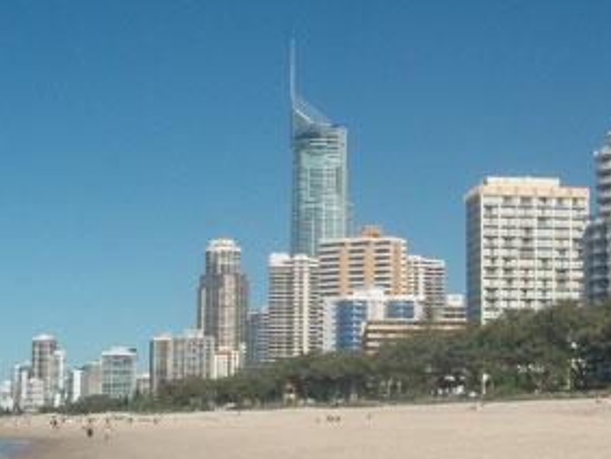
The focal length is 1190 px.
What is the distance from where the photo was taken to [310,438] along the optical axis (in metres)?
59.1

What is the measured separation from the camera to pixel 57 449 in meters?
79.8

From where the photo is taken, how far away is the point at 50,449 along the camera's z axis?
265ft

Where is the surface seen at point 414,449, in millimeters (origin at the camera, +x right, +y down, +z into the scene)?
(3754, 7516, 41041)

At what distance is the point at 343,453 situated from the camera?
4308 centimetres

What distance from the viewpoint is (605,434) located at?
41370mm

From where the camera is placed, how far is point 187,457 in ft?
167

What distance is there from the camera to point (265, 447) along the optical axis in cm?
5416

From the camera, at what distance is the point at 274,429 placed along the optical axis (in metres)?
78.7

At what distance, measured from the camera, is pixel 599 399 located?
258 feet
